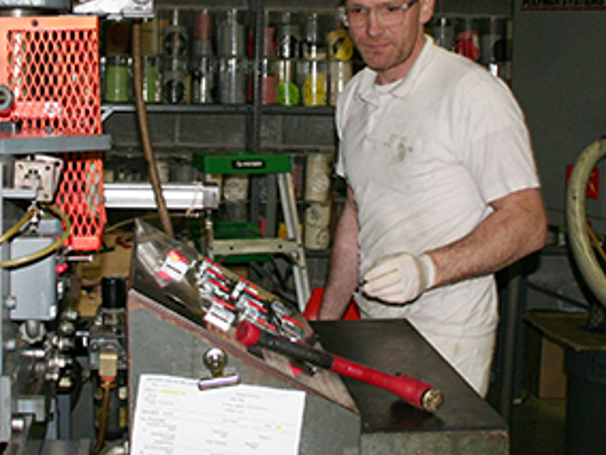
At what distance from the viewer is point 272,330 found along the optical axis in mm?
1003

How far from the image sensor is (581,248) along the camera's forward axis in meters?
2.44

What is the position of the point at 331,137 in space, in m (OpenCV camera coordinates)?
(0.14, -0.43, 4.36)

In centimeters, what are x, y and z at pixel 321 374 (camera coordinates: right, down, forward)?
(2, 15, 96)

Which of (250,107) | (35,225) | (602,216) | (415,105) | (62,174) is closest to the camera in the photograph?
(35,225)

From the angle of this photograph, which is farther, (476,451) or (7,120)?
(7,120)

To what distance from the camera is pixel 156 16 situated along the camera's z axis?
3.85 m

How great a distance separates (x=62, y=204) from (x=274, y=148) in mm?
2851

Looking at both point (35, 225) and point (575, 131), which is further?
point (575, 131)

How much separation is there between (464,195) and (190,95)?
2.22 m

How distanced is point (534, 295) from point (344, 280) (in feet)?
8.88

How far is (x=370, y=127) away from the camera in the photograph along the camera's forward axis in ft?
6.32

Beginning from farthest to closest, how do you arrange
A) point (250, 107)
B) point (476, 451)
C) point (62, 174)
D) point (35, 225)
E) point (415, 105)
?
point (250, 107)
point (415, 105)
point (62, 174)
point (35, 225)
point (476, 451)

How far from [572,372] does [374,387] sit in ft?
6.58

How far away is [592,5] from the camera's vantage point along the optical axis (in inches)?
108

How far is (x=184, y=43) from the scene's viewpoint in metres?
3.78

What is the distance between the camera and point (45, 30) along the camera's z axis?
1.20m

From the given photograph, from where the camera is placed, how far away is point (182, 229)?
3425mm

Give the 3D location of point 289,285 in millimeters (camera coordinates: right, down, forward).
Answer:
(-63, 243, 3902)

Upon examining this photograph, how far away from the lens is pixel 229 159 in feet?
10.9

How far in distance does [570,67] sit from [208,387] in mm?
2252

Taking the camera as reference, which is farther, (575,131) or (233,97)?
(233,97)

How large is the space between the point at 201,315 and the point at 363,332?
0.40 metres
